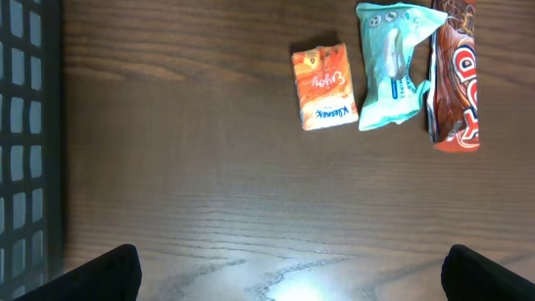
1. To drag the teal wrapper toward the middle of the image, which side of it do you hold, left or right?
left
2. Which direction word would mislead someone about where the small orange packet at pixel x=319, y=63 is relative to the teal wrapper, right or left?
right
